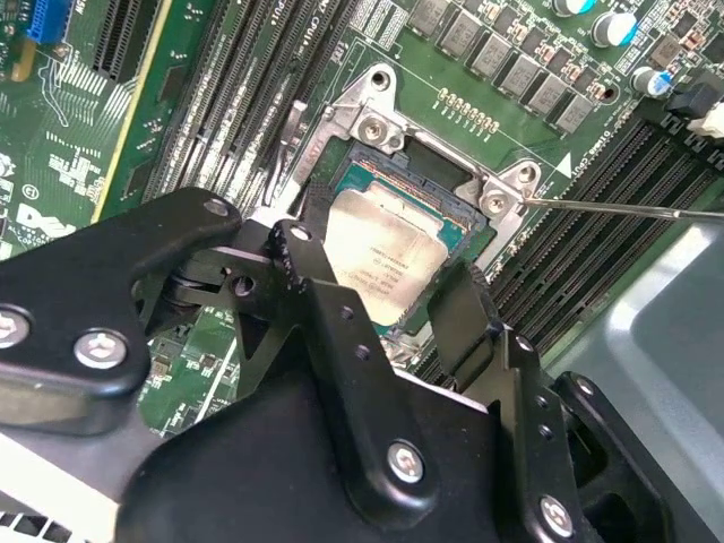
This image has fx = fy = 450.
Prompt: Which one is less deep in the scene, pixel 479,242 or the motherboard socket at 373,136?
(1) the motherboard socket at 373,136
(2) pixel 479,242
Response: (1)

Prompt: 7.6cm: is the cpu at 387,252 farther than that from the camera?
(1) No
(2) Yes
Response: (2)

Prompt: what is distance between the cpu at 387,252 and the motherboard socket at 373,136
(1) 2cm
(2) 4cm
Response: (2)

